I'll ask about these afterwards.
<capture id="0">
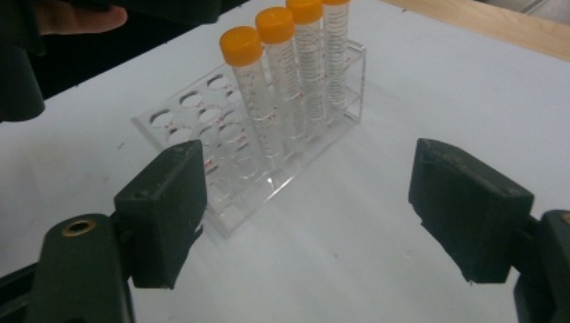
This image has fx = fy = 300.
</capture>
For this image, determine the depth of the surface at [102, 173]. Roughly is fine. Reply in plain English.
The estimated depth of the surface at [102, 173] from the camera is 28 cm.
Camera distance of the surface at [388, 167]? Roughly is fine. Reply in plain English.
The estimated depth of the surface at [388, 167] from the camera is 23 cm.
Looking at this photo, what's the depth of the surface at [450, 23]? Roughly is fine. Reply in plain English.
Along the camera's viewing axis, the surface at [450, 23] is 37 cm out.
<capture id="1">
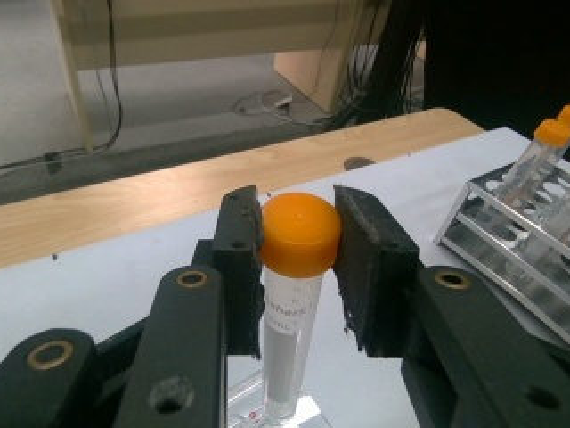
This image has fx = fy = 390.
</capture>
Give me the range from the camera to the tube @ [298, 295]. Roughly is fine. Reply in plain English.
The picture puts the tube @ [298, 295] at a depth of 10 cm.
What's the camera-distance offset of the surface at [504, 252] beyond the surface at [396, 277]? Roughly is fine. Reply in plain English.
The surface at [504, 252] is farther from the camera than the surface at [396, 277] by 24 cm.
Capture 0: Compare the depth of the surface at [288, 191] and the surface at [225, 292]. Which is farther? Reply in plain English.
As for the surface at [288, 191] and the surface at [225, 292], the farther away is the surface at [288, 191].
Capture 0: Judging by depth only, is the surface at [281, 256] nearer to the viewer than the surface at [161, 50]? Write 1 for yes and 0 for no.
1
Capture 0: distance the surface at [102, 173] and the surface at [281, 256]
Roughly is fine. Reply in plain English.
The estimated distance from the surface at [281, 256] to the surface at [102, 173] is 19 cm.
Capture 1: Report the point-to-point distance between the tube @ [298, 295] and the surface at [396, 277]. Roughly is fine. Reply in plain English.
The distance from the tube @ [298, 295] to the surface at [396, 277] is 3 cm.
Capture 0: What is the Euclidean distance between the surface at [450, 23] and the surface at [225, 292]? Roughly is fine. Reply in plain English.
The surface at [450, 23] and the surface at [225, 292] are 40 cm apart.
